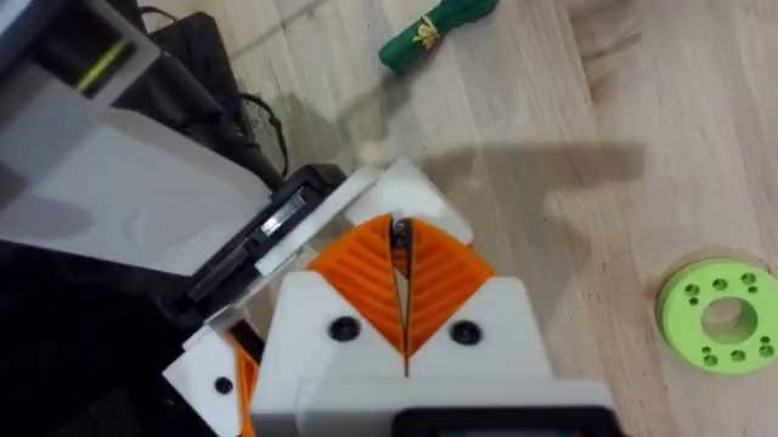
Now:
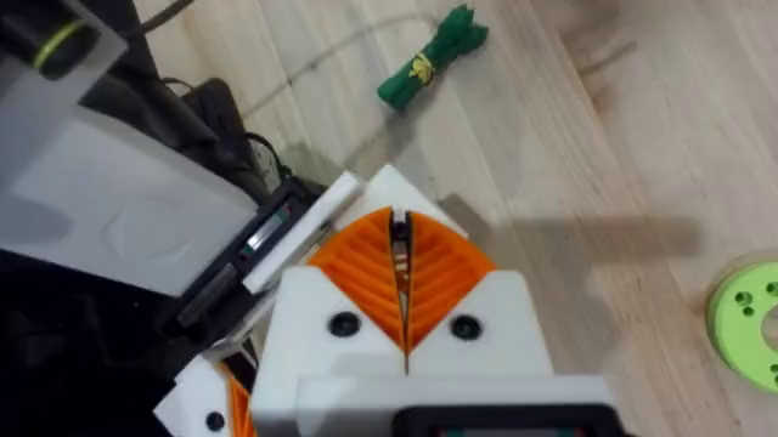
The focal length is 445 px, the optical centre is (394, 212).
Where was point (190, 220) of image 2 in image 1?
[207, 213]
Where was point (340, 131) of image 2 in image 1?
[335, 87]
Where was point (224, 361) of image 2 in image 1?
[230, 330]
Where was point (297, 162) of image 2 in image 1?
[287, 114]
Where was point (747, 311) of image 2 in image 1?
[692, 301]
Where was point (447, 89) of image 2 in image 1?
[448, 54]
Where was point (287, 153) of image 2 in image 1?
[278, 104]
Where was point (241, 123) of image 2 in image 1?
[229, 66]
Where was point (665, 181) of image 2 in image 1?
[644, 175]
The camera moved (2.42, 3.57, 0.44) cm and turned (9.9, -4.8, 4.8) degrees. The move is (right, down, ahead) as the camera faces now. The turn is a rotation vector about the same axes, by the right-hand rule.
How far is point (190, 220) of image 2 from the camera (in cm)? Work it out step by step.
Same point in image 1: (207, 213)
Lens distortion: small
Without the rotation = (207, 213) rotated by (-9.9, 4.8, -4.8) degrees = (250, 303)
Parallax in y = 303 - 220 = 83 px
Pixels from centre = 303 - 212 = 91 px
Depth = (focal length · move down - pixels from centre · move ahead) / parallax = (445 · 3.57 - 91 · 0.44) / 83 = (1588.65 - 40.04) / 83 = 1548.61 / 83 = 18.7 cm
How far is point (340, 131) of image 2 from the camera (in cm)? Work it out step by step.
Same point in image 1: (335, 87)
Lens distortion: small
Without the rotation = (335, 87) rotated by (-9.9, 4.8, -4.8) degrees = (367, 171)
Parallax in y = 171 - 131 = 40 px
Pixels from centre = 171 - 212 = -41 px
Depth = (focal length · move down - pixels from centre · move ahead) / parallax = (445 · 3.57 - (-41) · 0.44) / 40 = (1588.65 - (-18.04)) / 40 = 1606.69 / 40 = 40.2 cm
